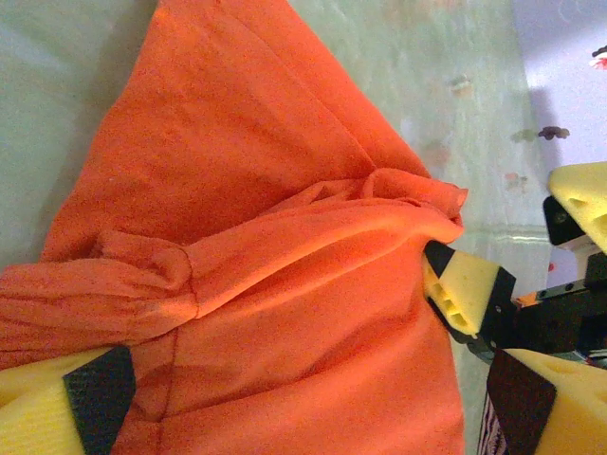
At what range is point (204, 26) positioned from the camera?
125 millimetres

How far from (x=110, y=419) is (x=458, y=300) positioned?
215 millimetres

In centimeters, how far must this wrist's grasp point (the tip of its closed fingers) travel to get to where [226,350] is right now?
3.8

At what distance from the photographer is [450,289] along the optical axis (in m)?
0.244

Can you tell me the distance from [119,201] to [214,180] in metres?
0.032

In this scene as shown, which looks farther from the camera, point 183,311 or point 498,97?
point 498,97

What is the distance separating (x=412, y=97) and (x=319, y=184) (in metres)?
0.138

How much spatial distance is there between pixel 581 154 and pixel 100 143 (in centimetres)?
72.7

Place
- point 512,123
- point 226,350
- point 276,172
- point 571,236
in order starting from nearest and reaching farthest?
point 226,350
point 276,172
point 571,236
point 512,123

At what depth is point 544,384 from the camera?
0.071m

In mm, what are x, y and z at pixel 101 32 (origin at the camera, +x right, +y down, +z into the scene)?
(-59, -57, 107)

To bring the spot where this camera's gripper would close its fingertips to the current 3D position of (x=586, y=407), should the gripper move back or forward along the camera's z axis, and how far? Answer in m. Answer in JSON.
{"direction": "back", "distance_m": 0.033}

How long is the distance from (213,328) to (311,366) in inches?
2.07

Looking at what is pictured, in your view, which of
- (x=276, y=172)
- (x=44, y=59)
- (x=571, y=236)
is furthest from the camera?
(x=571, y=236)

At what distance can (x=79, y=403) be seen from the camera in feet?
0.242

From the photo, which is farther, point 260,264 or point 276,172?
point 276,172

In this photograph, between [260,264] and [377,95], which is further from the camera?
[377,95]

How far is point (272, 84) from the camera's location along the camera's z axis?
14.4 centimetres

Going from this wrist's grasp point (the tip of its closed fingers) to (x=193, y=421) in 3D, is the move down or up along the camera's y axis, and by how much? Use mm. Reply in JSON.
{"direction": "down", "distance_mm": 28}

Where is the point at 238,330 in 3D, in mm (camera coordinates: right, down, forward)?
(-22, 34, 124)

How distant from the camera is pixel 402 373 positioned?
19.9cm

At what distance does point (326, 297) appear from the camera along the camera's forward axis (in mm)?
160

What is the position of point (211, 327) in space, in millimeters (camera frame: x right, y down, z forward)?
(-29, 31, 117)

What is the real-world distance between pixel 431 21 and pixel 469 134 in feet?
0.388

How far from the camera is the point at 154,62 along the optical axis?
0.373ft

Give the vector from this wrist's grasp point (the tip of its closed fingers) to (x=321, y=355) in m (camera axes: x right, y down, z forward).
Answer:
(0.007, 0.024, 0.061)

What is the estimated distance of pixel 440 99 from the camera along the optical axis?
29.5 cm
